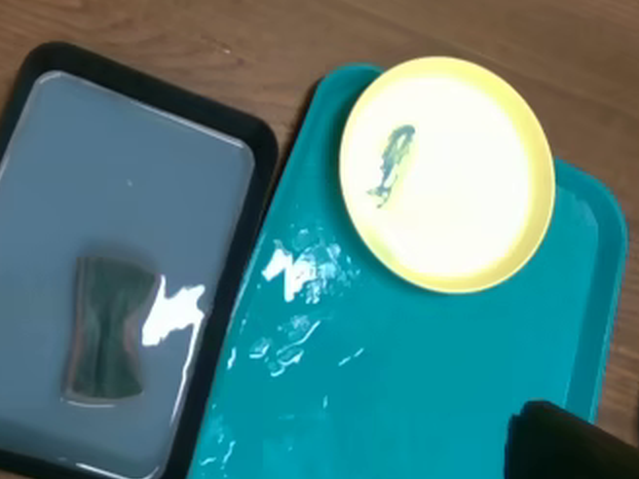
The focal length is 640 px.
lens-to-pixel (501, 55) distance: 59.6 centimeters
pixel (143, 236) camera range: 43.4 centimeters
pixel (343, 240) depth from viewpoint: 49.9 centimeters
pixel (454, 117) depth value: 54.2 centimeters
pixel (10, 265) z-depth: 39.5 centimeters
